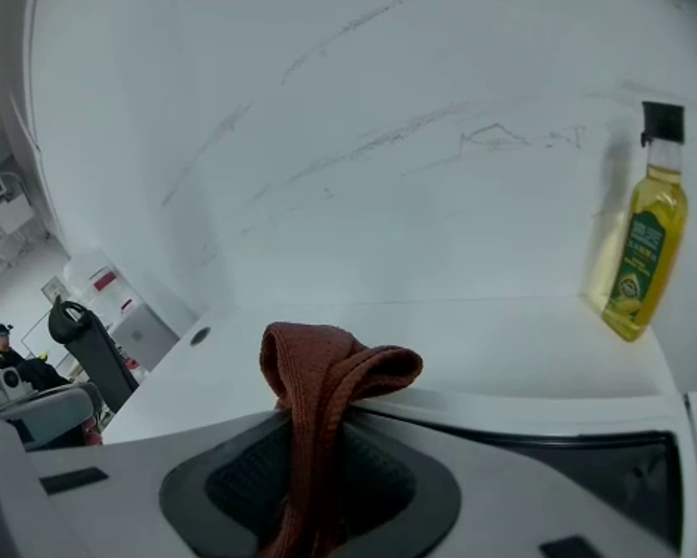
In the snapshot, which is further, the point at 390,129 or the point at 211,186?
the point at 211,186

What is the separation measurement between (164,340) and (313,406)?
1569mm

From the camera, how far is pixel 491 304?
258 mm

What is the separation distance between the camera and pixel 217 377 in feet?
1.07

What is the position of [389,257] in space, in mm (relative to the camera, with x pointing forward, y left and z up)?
(284, -51, 27)

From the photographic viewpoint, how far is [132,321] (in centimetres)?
95.0

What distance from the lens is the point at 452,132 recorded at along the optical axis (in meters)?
0.18

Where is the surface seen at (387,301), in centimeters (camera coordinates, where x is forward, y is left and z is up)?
(32.9, -5.8, -3.3)

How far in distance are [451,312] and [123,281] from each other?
1620mm

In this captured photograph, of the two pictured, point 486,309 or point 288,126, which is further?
point 486,309

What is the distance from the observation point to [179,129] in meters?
0.26

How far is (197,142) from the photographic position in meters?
0.27

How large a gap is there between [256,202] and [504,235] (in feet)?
1.03

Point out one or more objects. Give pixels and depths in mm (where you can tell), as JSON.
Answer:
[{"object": "stove", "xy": [609, 464]}, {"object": "cloth", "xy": [321, 396], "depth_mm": 88}, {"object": "oil bottle", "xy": [643, 236]}]

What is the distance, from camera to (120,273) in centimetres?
92.6

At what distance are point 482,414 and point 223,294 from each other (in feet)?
1.86

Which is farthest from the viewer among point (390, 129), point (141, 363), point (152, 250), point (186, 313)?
point (141, 363)

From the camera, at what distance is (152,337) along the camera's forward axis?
1.04 m
